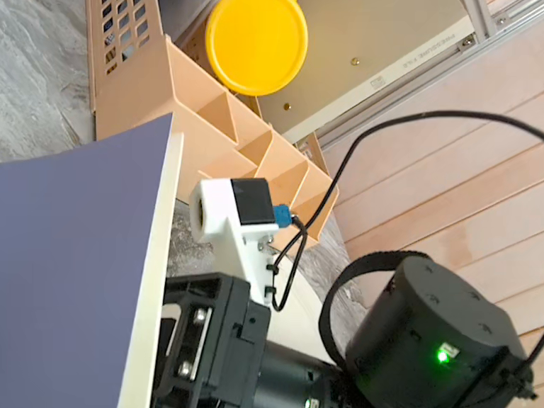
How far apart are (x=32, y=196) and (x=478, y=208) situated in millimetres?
744

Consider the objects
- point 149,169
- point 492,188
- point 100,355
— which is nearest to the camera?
point 100,355

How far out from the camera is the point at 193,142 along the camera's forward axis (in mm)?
393

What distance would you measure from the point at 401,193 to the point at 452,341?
697mm

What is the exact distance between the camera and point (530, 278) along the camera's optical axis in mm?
748

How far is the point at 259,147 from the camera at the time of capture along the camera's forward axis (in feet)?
1.617

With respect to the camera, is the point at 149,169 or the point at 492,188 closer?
the point at 149,169

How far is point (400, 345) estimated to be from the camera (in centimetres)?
22.4

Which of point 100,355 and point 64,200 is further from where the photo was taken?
point 64,200

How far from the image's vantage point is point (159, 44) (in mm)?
380

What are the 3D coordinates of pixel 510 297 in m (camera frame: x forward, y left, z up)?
(0.757, -0.360, -0.130)

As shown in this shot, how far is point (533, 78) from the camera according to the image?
816mm

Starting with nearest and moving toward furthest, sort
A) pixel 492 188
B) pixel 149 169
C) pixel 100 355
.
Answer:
pixel 100 355, pixel 149 169, pixel 492 188

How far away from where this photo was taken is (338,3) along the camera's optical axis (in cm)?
51.2

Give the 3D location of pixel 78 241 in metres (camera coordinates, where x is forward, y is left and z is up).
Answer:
(0.191, 0.079, -0.014)

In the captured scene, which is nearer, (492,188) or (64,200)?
(64,200)

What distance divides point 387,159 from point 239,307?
76.3 centimetres

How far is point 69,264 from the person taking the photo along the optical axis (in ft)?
0.604

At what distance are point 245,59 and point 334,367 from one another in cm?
27.2

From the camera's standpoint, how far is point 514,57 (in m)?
0.840

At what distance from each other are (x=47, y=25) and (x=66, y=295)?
320mm

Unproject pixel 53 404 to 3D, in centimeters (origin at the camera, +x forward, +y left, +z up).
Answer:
(14.6, 6.7, -5.7)

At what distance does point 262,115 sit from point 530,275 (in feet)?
1.622
